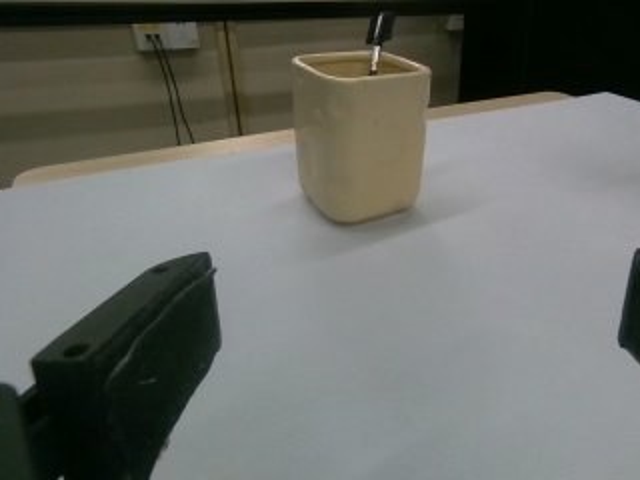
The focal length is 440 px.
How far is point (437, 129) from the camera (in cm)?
52.2
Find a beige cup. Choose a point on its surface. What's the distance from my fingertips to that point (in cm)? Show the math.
Where the fingertips would meet: at (413, 269), depth ≈ 11.4 cm
Beige cup: at (359, 113), depth ≈ 27.8 cm
Ahead = object depth − fingertip depth = 27.8 − 11.4 = 16.4 cm
Right of the fingertips ≈ -2.1 cm
Down from the fingertips ≈ -8.9 cm
Distance = √(ahead² + right² + down²) = √(16.4² + (-2.1)² + (-8.9)²) = 18.8 cm
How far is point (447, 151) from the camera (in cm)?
46.3
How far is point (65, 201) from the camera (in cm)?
34.9
